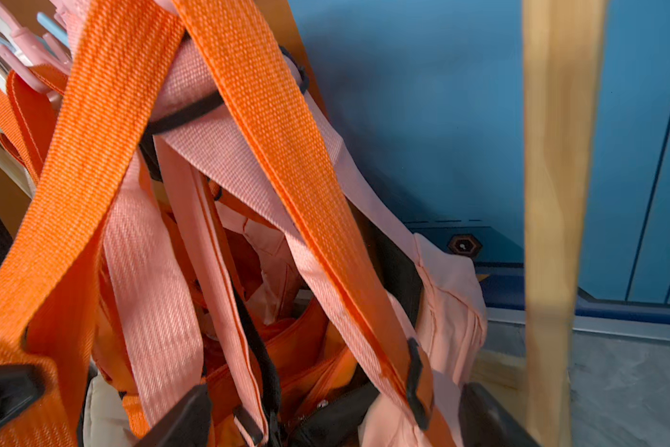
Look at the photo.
> For the TCP to reach the orange strap seen at (225, 24), what translation is needed in the TCP frame, in m?
0.038 meters left / 0.094 meters up / 0.061 meters forward.
> Is the pink strap seen at (159, 317) less than 0.3 meters from the gripper's fingertips?
Yes.
